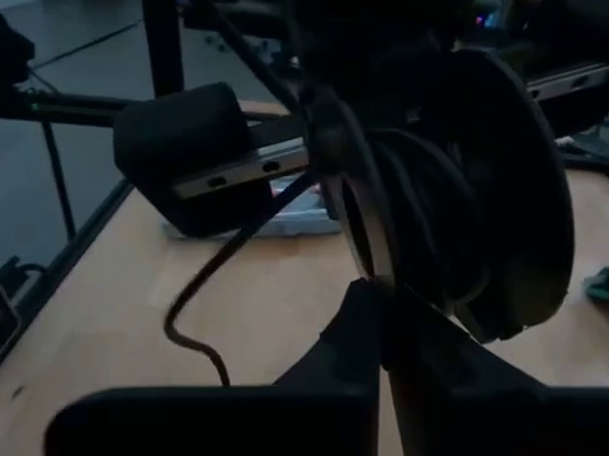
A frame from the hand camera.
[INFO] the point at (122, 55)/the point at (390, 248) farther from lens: point at (122, 55)
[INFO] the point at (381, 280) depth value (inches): 3.9
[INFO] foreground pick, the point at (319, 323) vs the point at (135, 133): point at (135, 133)
